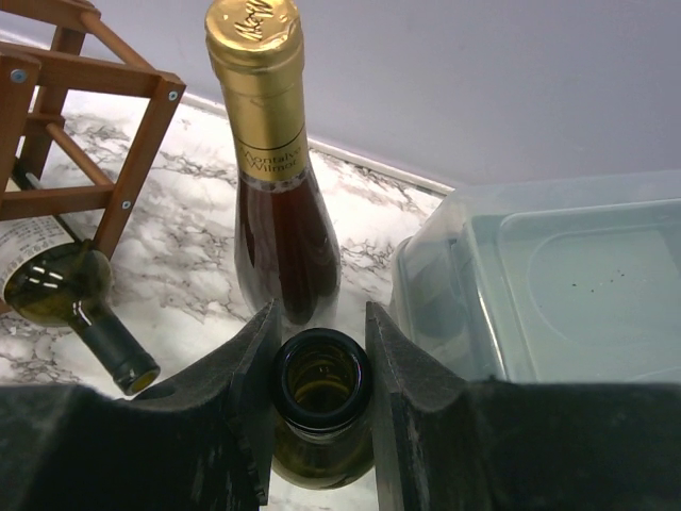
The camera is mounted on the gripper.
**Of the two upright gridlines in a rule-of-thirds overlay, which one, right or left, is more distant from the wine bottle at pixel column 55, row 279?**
right

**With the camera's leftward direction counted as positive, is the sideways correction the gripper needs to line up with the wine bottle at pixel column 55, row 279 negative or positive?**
positive

